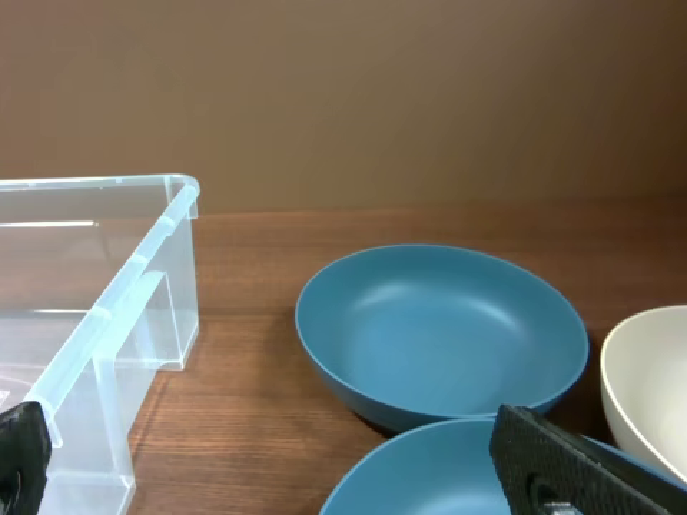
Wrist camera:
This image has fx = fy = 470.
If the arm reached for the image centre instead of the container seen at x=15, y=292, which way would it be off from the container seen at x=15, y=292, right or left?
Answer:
right
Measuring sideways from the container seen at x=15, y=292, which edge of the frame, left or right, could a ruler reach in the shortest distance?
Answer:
left
